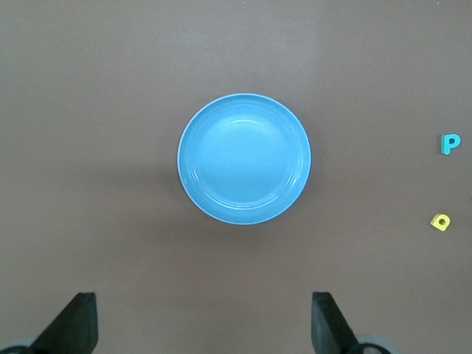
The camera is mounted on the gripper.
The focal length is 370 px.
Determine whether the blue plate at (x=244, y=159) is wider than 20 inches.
No.
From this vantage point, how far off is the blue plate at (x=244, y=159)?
About 55.9 centimeters.
